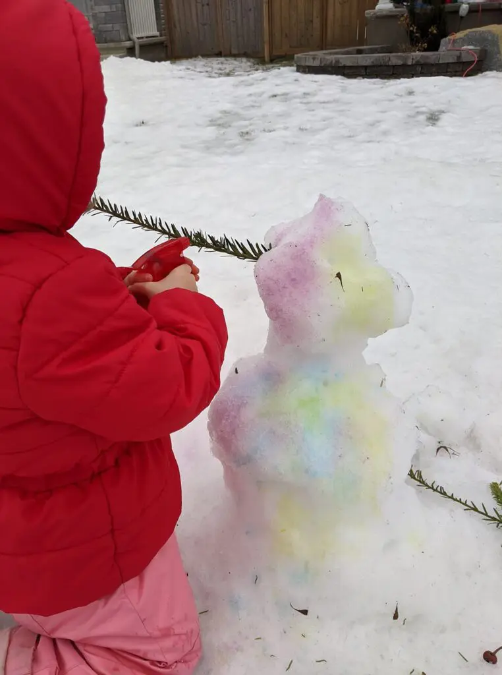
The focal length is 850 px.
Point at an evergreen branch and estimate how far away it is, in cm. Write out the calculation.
Position in the image: (176, 233)
Edge pixels: (88, 205), (261, 254)
Apparent size = sqrt((261 - 88)**2 + (254 - 205)**2) = 180 px
Real size ~ 26.2 cm
Depth = focal length * real size / apparent size = 850 * 26.2 / 180 = 123.7 cm
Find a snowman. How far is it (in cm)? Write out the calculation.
Position in the image: (317, 396)
Edge pixels: (304, 563), (331, 199)
Apparent size = sqrt((331 - 304)**2 + (563 - 199)**2) = 365 px
Real size ~ 57.6 cm
Depth = focal length * real size / apparent size = 850 * 57.6 / 365 = 134.1 cm
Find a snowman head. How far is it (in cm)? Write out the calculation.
Position in the image: (328, 282)
Edge pixels: (278, 225), (375, 336)
Apparent size = sqrt((375 - 278)**2 + (336 - 225)**2) = 147 px
Real size ~ 21.8 cm
Depth = focal length * real size / apparent size = 850 * 21.8 / 147 = 126.1 cm
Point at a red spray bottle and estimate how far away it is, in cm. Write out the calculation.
Position in the image: (161, 261)
Edge pixels: (136, 298), (187, 236)
Apparent size = sqrt((187 - 136)**2 + (298 - 236)**2) = 80 px
Real size ~ 11.9 cm
Depth = focal length * real size / apparent size = 850 * 11.9 / 80 = 126.4 cm
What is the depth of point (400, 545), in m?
1.44
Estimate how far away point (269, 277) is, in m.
1.25
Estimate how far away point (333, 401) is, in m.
1.33
